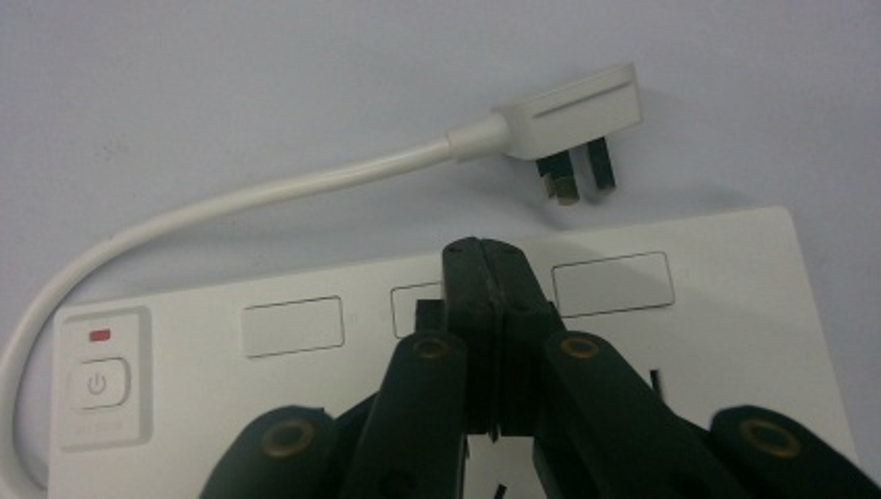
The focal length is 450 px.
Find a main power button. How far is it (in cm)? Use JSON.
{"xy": [98, 377], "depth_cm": 13.0}
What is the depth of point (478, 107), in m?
0.155
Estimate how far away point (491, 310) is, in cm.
7.5
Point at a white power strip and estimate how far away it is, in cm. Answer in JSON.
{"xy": [181, 360], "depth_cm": 13.0}
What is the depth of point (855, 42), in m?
0.140
